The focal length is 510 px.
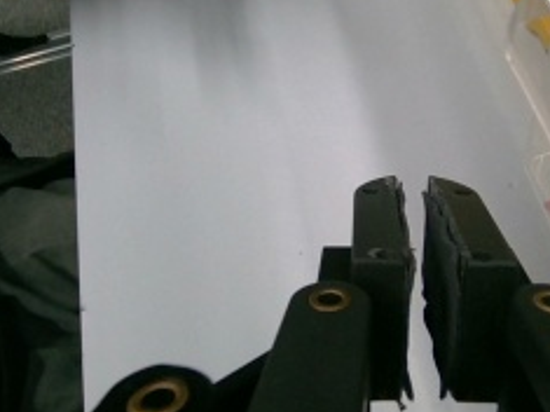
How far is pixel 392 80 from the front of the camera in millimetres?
321

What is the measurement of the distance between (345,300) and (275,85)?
11.33 inches

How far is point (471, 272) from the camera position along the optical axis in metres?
0.073

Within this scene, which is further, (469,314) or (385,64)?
(385,64)

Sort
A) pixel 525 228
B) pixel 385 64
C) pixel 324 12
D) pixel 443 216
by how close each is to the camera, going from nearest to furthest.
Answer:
pixel 443 216
pixel 525 228
pixel 385 64
pixel 324 12

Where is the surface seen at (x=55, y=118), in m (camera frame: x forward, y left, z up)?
(1.255, 0.495, 0.204)

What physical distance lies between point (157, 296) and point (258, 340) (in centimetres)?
6.6

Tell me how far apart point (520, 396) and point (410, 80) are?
27.6cm

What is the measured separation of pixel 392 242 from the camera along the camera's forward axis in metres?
0.082

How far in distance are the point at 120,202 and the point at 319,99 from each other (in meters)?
0.141

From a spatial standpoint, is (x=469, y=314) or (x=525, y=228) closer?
(x=469, y=314)

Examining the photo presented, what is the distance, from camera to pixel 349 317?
2.70 inches

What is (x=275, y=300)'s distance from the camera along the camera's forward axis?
28.7cm

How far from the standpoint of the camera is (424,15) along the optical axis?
33.4 cm

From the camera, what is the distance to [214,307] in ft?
0.970

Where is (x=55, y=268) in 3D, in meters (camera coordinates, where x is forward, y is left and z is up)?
(0.429, 0.167, -0.047)

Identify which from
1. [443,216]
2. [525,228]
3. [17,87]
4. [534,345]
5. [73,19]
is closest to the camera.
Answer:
[534,345]

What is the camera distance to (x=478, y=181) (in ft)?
0.917

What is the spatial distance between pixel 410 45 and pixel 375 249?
28.2 centimetres

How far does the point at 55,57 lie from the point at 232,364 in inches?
49.22

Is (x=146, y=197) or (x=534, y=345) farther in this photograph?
(x=146, y=197)

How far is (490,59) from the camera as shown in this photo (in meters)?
0.307

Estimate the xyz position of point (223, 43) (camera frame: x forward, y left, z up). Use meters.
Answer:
(0.369, 0.035, 0.117)
